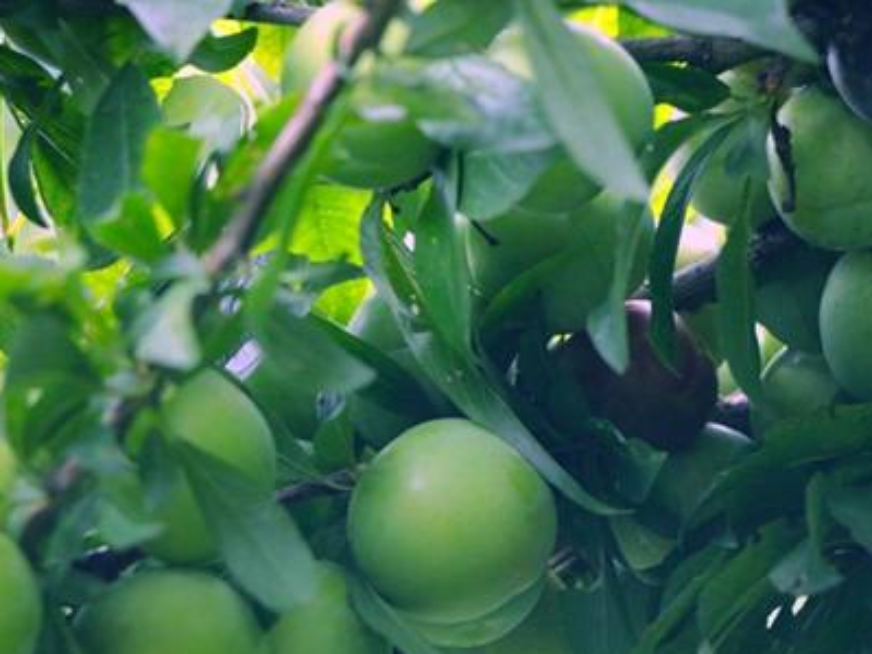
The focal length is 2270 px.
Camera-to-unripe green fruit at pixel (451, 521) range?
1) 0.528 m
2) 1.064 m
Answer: 1) 0.528 m
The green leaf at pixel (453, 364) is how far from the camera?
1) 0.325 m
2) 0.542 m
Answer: 2) 0.542 m
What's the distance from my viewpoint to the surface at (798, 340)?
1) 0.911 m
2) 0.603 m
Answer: 2) 0.603 m
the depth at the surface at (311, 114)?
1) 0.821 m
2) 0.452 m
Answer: 2) 0.452 m
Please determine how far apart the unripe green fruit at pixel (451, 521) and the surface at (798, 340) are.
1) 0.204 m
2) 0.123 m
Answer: 2) 0.123 m
